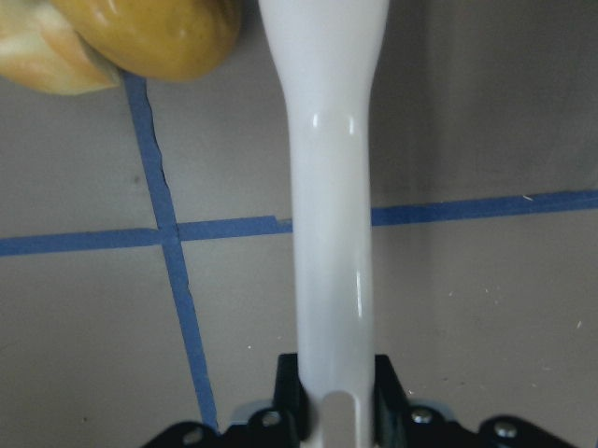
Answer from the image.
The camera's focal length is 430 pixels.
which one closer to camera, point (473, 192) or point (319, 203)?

point (319, 203)

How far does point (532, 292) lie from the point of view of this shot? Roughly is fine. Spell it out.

twenty-three centimetres

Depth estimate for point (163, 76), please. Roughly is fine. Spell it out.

sixteen centimetres

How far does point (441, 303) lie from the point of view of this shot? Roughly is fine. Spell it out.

twenty-three centimetres

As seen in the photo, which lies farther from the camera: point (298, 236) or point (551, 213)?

point (551, 213)

